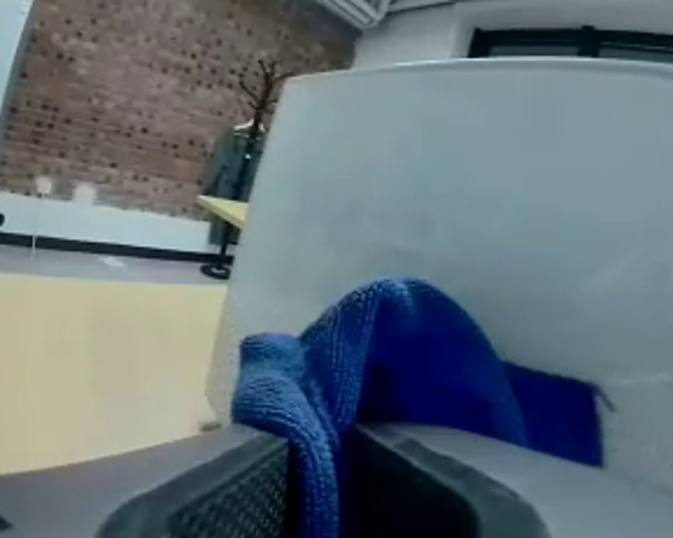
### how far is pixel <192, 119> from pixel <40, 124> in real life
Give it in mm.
1133 mm

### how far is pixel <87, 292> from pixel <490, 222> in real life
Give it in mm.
460 mm

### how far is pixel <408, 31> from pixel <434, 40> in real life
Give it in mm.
336 mm

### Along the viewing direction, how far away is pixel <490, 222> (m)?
0.107 m

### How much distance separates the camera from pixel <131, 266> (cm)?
246.3 cm

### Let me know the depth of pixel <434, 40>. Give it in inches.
100.9 in

